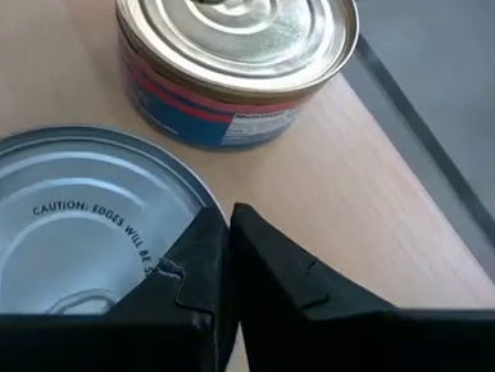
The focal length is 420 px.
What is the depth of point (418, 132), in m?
1.505
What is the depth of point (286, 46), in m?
0.136
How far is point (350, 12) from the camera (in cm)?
14.6
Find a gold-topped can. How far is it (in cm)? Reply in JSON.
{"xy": [236, 1], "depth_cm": 14.4}
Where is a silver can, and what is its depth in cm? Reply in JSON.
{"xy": [45, 226], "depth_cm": 11.6}
